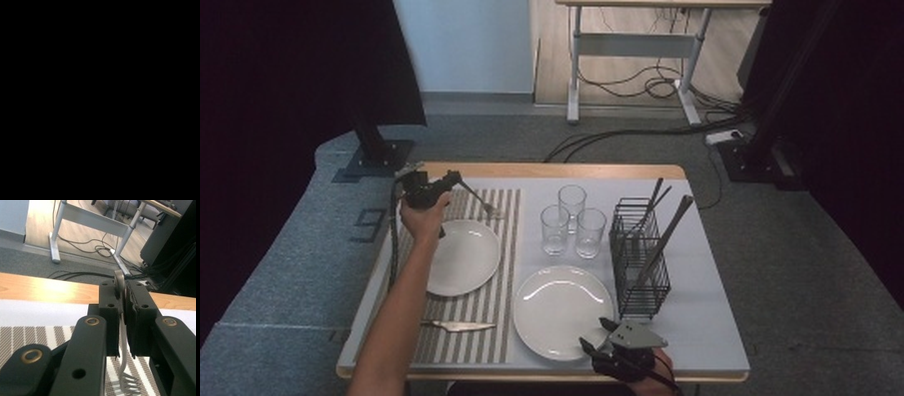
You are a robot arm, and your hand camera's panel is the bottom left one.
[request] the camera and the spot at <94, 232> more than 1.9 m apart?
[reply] Yes.
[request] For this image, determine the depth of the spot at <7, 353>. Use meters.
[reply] Roughly 0.19 m.
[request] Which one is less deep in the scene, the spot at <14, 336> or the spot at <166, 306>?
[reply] The spot at <14, 336> sits closer.
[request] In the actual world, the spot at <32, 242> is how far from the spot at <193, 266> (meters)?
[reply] Around 1.44 m.
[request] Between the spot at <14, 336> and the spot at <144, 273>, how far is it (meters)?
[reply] I get 2.01 m.
